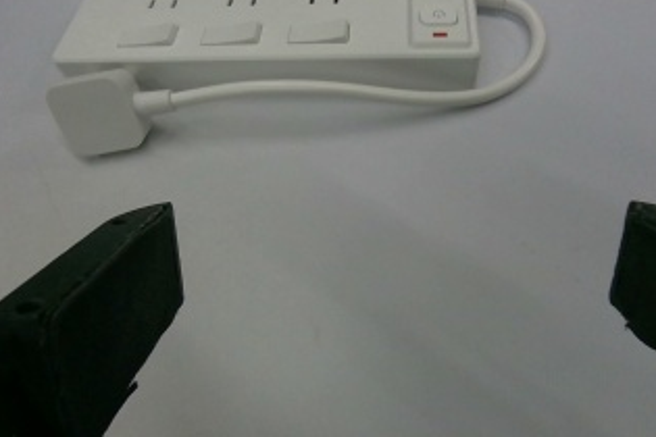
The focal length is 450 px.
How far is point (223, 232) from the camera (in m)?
0.20
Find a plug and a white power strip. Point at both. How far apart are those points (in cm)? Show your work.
Plug: pixel (105, 127), depth ≈ 20.9 cm
White power strip: pixel (348, 23), depth ≈ 22.2 cm
Offset in the image plane ≈ 12.5 cm
Depth offset = 22.2 − 20.9 = 1.3 cm
Total distance = √(offset in the image plane² + depth offset²) = √(12.5² + 1.3²) = 12.6 cm
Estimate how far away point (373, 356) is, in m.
0.17
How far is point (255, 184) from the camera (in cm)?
20.9
